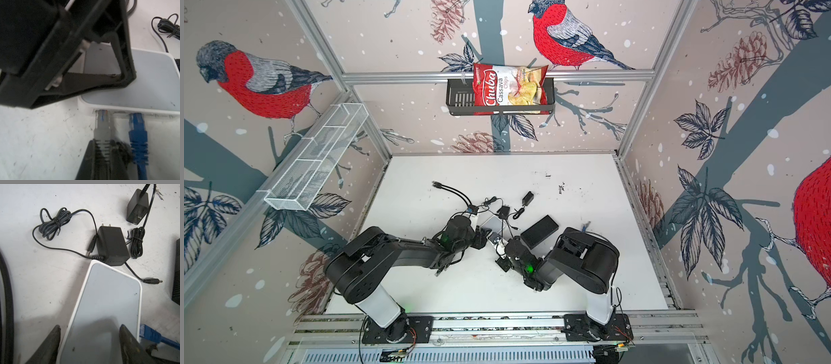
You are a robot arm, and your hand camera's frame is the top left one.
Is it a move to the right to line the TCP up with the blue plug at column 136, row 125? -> yes
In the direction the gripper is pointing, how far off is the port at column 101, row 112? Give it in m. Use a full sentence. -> The approach depth from the fingertips to the port at column 101, row 112 is about 0.014 metres.
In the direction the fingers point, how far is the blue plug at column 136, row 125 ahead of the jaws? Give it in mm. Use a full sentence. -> Looking down the gripper's axis, the fingertips are behind the blue plug at column 136, row 125 by 9 millimetres.
